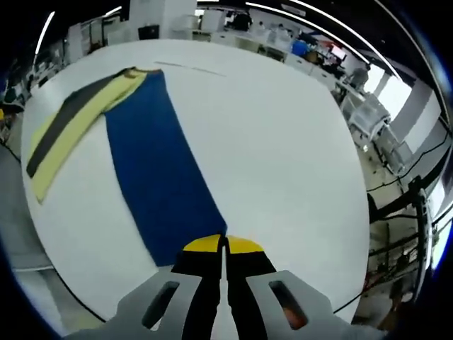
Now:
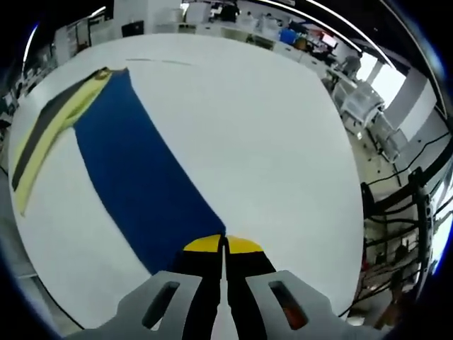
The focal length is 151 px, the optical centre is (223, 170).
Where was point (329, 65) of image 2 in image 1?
[338, 78]
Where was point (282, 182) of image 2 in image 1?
[303, 180]
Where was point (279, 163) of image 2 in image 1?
[299, 165]
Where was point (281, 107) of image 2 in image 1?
[298, 118]
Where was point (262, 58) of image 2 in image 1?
[275, 69]
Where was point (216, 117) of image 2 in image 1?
[247, 123]
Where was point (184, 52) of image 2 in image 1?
[205, 59]
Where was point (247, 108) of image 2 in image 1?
[271, 117]
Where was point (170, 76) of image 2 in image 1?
[199, 83]
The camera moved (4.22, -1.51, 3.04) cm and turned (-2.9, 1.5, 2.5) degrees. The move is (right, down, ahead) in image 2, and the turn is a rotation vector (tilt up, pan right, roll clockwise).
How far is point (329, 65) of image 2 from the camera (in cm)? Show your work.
Match in image 1: (338, 78)
Lens distortion: too large to triangulate
Estimated depth ≈ 133.5 cm
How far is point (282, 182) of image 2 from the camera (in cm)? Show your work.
Match in image 1: (303, 180)
Lens distortion: too large to triangulate
Estimated depth ≈ 17.9 cm
